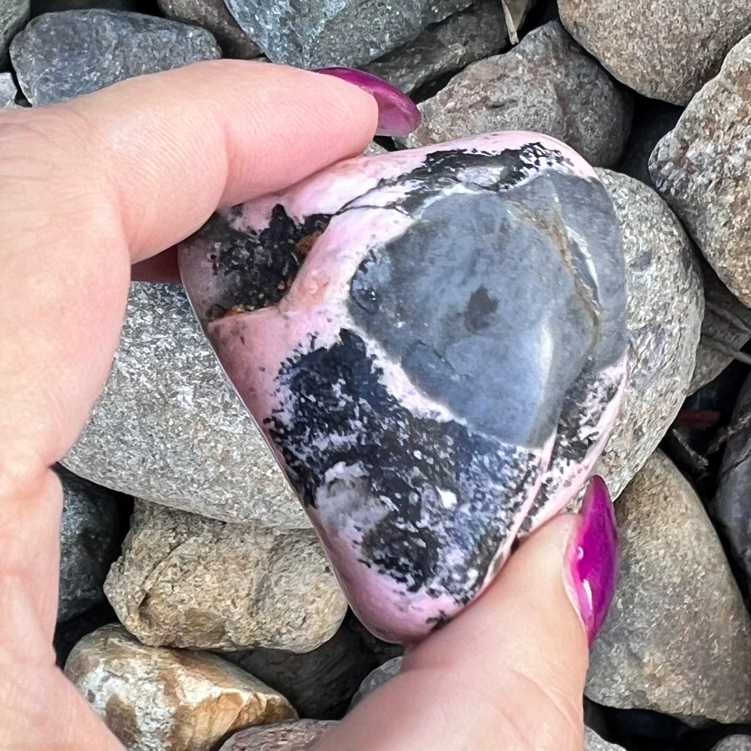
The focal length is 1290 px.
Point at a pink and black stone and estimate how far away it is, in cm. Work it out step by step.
Pixel: (423, 354)
Endpoints: (412, 639), (431, 147)
Size in pixels = √((431 - 412)² + (639 - 147)²) = 492 px
Actual size ≈ 5.8 cm
Depth = focal length × actual size / size in pixels = 1290 × 5.8 / 492 = 15.2 cm
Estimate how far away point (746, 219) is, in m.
0.198
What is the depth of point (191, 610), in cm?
22.0
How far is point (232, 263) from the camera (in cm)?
15.9
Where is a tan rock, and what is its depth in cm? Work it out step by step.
Pixel: (224, 585)
Endpoints: (111, 569), (345, 603)
Size in pixels = √((345 - 111)² + (603 - 569)²) = 236 px
Actual size ≈ 4.1 cm
Depth = focal length × actual size / size in pixels = 1290 × 4.1 / 236 = 22.4 cm
